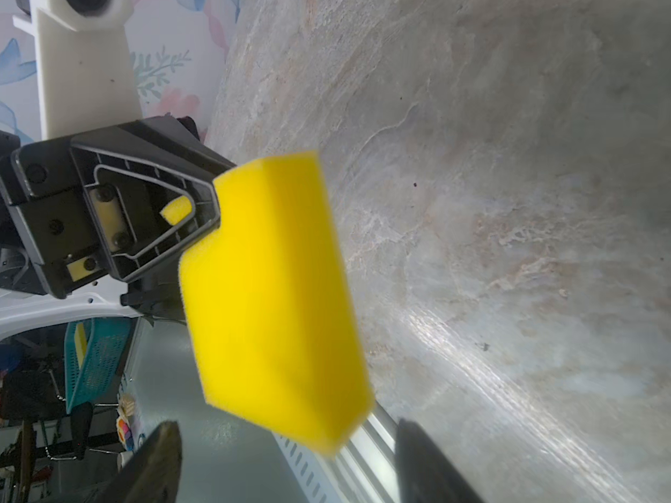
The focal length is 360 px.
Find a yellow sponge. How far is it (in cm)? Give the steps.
Pixel: (266, 295)
Opposite edges: (236, 168), (299, 442)
Size in the image = sqrt((299 - 236)^2 + (442 - 168)^2) = 281 px
Physical size: about 8.4 cm
Depth = focal length * physical size / size in the image = 360 * 8.4 / 281 = 10.8 cm
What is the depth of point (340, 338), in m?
0.113
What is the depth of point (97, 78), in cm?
17.5
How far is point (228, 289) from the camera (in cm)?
13.2
